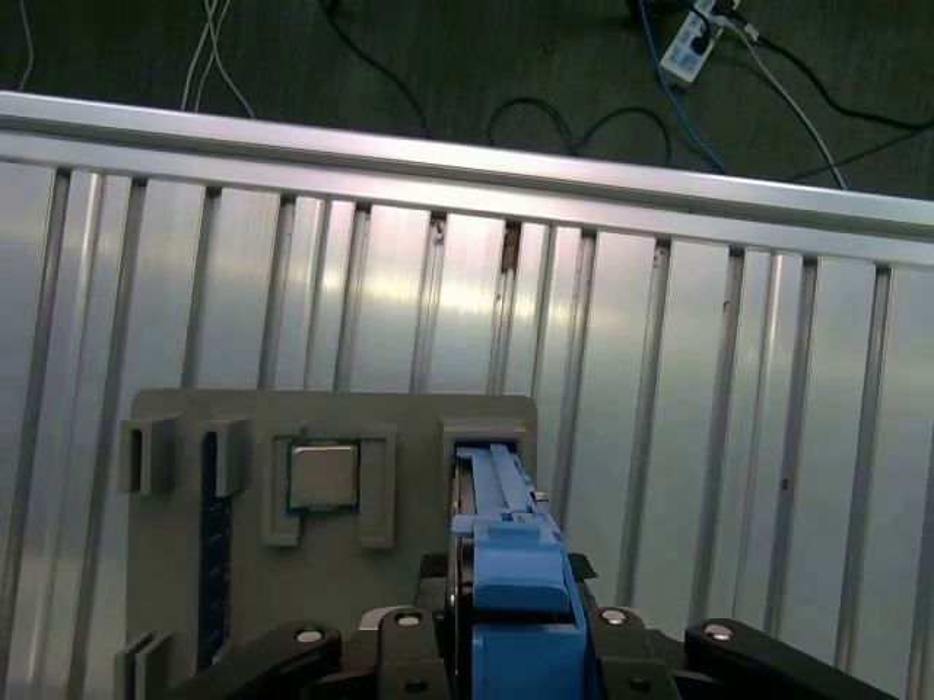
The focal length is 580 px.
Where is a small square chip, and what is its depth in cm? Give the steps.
Pixel: (323, 473)
Edges: (289, 476), (356, 476)
Apparent span = 356 - 289 = 67 px
Real span: about 3.2 cm
Distance = focal length * real span / apparent span = 580 * 3.2 / 67 = 27.7 cm
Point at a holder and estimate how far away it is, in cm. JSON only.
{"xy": [410, 423], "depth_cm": 29.3}
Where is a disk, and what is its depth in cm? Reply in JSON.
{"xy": [504, 533], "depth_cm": 12.5}
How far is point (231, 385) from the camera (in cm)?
30.3
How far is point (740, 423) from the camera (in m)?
0.306
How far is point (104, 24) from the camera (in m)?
1.171
